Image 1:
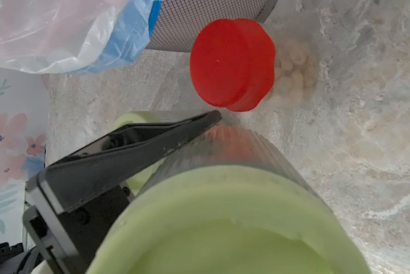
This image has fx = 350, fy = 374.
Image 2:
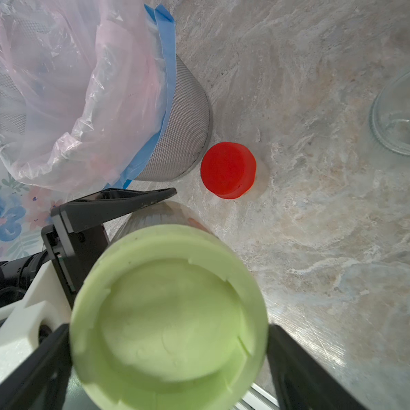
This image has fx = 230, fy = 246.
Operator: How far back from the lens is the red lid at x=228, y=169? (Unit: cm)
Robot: 29.8 centimeters
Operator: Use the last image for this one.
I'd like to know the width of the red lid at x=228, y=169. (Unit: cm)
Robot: 7.2 centimeters
